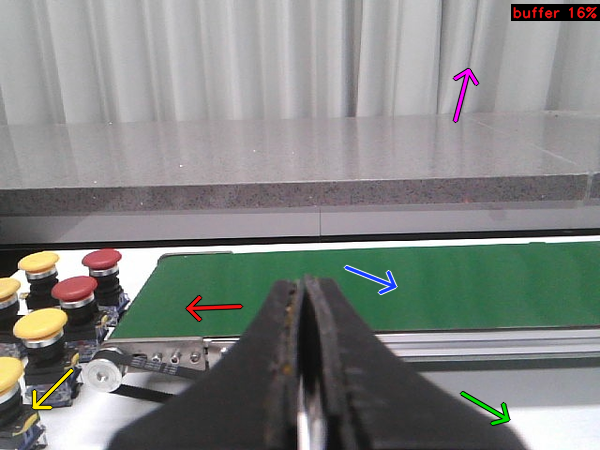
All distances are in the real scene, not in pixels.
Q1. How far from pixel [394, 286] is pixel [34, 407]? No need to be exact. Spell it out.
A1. twenty-nine centimetres

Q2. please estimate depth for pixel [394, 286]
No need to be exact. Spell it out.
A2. forty-one centimetres

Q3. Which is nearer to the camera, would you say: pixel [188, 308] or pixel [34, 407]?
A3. pixel [34, 407]

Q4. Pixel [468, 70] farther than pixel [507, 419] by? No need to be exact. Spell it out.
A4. sixty-nine centimetres

